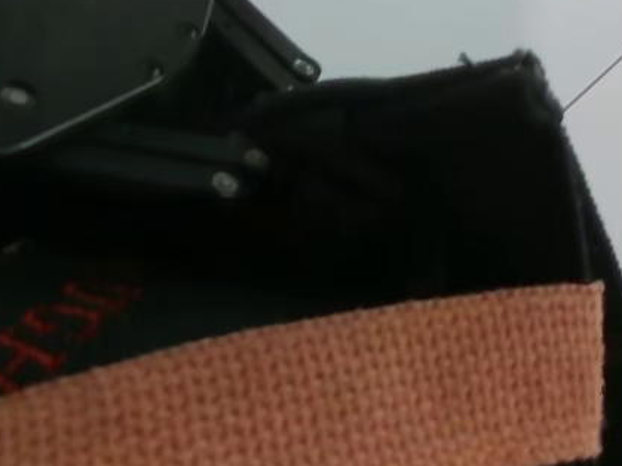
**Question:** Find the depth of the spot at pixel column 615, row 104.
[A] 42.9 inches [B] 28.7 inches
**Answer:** [B]

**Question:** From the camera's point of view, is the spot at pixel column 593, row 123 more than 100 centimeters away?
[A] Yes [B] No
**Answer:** [B]

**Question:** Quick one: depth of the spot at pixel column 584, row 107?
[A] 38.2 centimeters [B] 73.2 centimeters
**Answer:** [B]

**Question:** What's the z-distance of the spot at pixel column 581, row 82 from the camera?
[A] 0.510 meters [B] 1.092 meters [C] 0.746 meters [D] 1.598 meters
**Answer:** [C]

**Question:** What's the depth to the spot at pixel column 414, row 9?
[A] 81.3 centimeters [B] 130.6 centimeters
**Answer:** [A]

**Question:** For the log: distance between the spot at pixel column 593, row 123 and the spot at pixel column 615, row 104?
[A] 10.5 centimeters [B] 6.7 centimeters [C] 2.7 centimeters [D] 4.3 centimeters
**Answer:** [C]

